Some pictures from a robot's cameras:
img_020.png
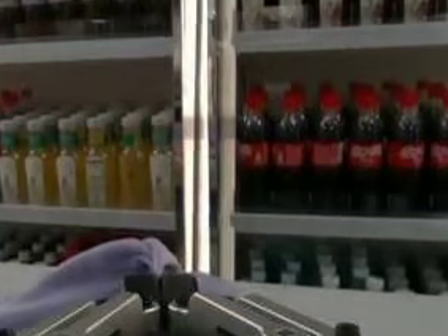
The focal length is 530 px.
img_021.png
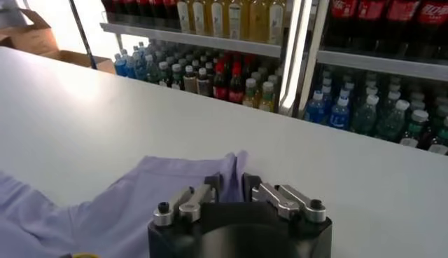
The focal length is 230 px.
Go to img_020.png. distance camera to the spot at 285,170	1058 millimetres
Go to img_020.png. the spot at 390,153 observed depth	1028 millimetres
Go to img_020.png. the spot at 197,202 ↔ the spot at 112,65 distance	622 millimetres
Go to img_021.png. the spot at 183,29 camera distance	870 millimetres
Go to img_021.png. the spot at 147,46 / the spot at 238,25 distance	504 millimetres
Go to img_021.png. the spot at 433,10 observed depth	557 millimetres
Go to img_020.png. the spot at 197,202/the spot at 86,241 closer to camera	the spot at 197,202
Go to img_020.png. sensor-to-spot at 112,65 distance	1408 millimetres
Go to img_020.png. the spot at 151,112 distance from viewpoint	1157 millimetres
